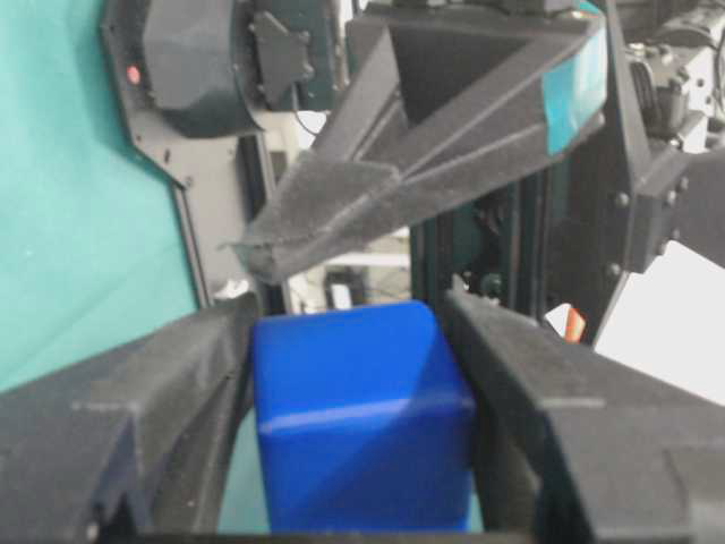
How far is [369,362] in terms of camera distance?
0.136 m

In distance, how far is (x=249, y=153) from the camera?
0.685 m

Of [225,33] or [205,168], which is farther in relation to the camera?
[205,168]

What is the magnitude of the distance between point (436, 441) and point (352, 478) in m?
0.016

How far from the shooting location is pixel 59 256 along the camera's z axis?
475mm

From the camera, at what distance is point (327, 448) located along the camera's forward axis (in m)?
0.128

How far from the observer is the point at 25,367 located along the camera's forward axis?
45.6 cm

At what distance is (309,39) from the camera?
1.666ft

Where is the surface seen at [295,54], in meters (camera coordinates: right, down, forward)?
(-0.044, -0.158, 0.511)

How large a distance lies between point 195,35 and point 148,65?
40 millimetres

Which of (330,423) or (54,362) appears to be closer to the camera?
(330,423)

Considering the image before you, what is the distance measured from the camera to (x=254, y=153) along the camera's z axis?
68.5 centimetres

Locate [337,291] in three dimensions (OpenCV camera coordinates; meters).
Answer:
(-0.057, 0.022, 1.936)

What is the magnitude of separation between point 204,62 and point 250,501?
1.185 ft

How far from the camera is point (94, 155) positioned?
1.632 feet

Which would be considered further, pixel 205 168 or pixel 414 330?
pixel 205 168

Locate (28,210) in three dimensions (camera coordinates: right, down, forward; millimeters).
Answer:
(-200, -44, 447)

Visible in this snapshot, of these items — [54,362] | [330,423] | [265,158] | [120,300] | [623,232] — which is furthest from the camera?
[265,158]

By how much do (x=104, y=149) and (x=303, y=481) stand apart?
42.8 centimetres

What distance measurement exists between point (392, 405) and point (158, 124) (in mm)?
450

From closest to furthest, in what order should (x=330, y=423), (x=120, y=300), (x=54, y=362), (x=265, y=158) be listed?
(x=330, y=423) < (x=54, y=362) < (x=120, y=300) < (x=265, y=158)

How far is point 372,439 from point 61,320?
40.5cm

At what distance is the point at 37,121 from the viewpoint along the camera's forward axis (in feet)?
1.470
